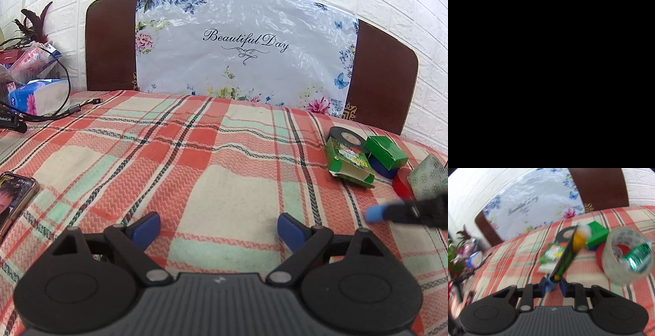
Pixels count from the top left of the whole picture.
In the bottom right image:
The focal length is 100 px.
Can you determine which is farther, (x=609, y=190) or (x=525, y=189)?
(x=525, y=189)

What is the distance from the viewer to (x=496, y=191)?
314 millimetres

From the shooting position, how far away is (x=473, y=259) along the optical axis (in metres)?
0.408

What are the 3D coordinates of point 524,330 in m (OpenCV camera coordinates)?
(-0.015, 0.037, 0.037)

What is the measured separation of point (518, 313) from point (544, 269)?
5.67 inches

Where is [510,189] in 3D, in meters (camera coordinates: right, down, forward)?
(-0.178, -0.281, 0.293)

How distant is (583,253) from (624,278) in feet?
0.371

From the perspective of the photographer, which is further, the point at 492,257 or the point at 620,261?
the point at 492,257

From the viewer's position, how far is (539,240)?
307 millimetres

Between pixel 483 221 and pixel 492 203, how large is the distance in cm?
14.7

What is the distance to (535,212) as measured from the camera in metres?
0.362

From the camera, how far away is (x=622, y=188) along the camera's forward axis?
0.702 feet

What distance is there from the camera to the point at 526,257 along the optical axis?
26.7 centimetres

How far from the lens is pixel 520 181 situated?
26.9 cm

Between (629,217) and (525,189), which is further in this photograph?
(525,189)

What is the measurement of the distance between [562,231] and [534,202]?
189mm

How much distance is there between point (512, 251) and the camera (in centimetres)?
33.8
